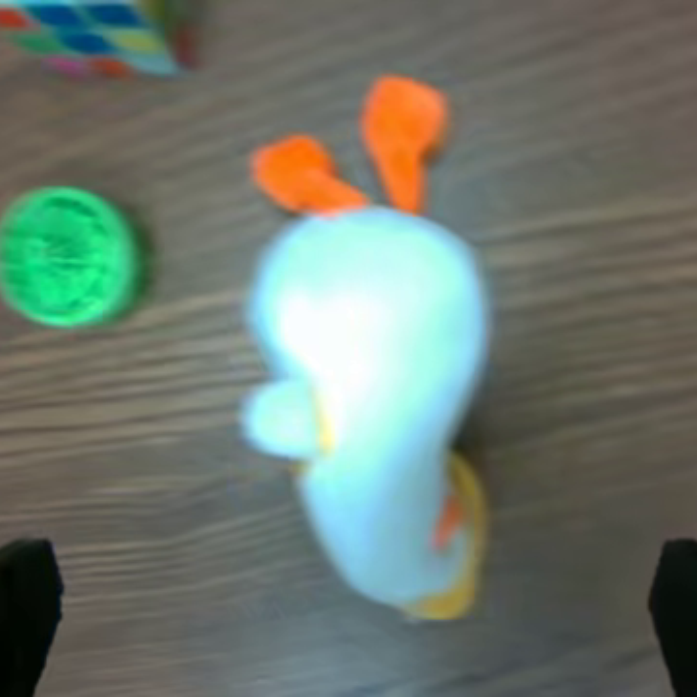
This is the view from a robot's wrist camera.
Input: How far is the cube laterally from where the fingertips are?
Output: Left by 3.6 inches
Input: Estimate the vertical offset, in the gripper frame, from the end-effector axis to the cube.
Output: Up by 3.1 inches
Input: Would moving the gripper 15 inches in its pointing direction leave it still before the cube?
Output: No
